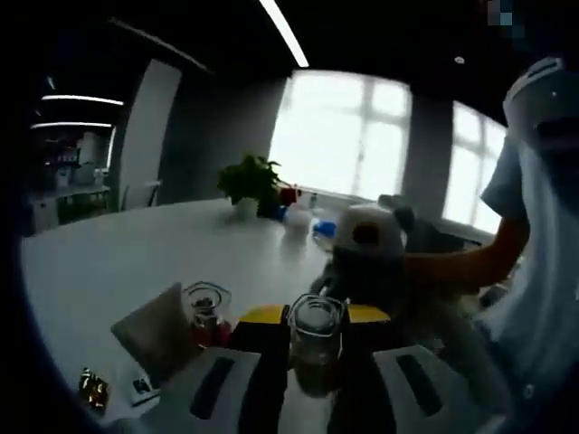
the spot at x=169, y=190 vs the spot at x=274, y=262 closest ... spot at x=274, y=262
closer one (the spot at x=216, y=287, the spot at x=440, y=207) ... spot at x=216, y=287
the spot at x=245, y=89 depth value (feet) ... 7
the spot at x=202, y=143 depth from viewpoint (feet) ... 8
